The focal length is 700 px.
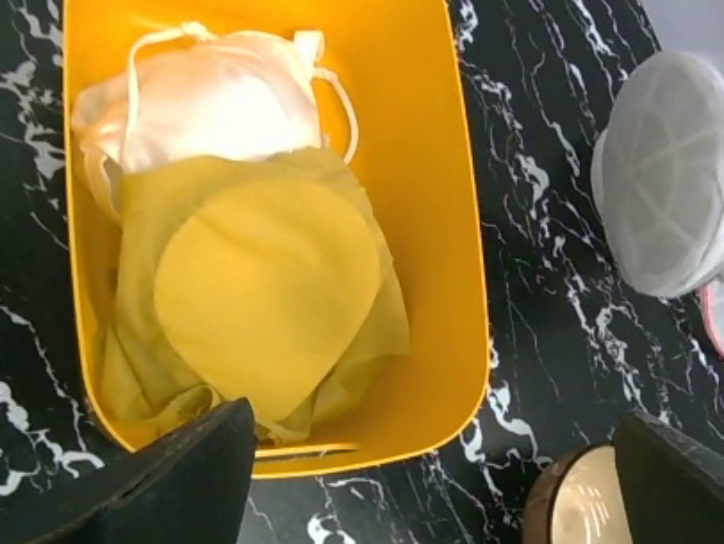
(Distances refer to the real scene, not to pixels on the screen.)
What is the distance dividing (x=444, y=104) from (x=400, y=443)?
0.658 ft

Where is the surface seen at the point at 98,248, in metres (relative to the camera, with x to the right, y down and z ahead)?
(-0.138, -0.011, 0.389)

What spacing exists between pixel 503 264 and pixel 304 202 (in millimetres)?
215

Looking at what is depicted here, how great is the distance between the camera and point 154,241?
38.4 cm

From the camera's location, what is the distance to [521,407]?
0.530 metres

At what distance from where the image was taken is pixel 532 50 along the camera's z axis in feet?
2.091

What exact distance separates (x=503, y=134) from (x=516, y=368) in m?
0.201

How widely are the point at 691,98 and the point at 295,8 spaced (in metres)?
0.258

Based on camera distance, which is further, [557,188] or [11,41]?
[557,188]

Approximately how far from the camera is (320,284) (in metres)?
0.418

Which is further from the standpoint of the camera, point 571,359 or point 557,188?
point 557,188

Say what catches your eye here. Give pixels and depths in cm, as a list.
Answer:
- yellow garment (257, 280): 41.1 cm
- white garment (213, 93): 40.6 cm
- yellow basket (444, 164): 41.4 cm

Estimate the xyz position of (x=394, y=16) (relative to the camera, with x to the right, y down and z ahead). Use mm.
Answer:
(22, -161, 455)

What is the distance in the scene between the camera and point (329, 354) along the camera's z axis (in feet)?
1.382

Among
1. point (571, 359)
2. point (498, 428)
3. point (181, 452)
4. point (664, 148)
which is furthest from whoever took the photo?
point (571, 359)

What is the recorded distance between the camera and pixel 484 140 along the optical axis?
58.3 centimetres

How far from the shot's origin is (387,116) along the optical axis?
0.470 meters

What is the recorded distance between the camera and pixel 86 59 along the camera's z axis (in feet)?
1.318
